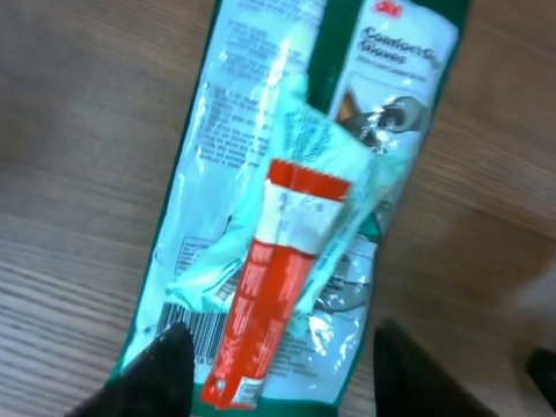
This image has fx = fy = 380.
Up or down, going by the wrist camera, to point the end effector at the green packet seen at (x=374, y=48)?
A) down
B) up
B
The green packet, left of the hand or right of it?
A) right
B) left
A
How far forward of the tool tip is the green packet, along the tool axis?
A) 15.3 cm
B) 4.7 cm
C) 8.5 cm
A
